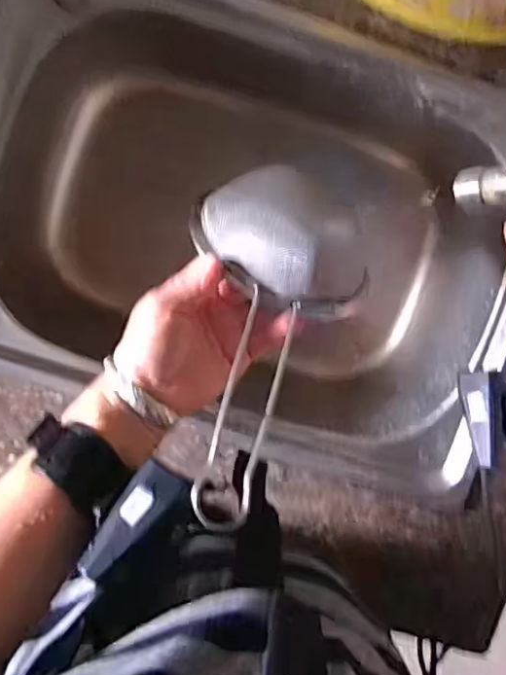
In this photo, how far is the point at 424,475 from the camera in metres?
0.571

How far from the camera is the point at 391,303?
710 mm

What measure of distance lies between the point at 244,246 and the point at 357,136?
34.7 centimetres

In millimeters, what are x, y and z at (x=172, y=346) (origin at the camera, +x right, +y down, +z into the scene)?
(-51, 4, 369)

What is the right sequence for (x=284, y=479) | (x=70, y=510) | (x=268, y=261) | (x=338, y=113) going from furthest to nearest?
(x=338, y=113) → (x=284, y=479) → (x=268, y=261) → (x=70, y=510)

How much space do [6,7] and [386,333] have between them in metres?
0.523

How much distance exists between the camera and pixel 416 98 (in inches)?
20.06

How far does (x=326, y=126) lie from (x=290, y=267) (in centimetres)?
35.0

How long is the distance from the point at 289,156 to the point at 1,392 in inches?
16.08

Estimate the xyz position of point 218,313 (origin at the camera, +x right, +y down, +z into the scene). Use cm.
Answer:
(-2.4, -1.8, 40.1)

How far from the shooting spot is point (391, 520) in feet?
1.887

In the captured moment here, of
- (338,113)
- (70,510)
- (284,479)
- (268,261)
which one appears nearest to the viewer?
(70,510)

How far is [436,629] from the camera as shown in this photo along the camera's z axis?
0.578 metres

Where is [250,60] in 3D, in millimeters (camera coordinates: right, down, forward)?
(-3, -324, 643)

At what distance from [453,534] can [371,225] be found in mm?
348

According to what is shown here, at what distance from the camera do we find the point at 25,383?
53.2 cm

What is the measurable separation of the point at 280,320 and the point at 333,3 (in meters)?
0.297

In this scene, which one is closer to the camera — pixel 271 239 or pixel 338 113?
pixel 271 239

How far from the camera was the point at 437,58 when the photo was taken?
0.501 m

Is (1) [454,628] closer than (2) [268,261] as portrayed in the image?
No

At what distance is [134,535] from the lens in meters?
0.329

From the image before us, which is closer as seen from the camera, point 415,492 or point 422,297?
point 415,492

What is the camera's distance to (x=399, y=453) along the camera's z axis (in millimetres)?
570
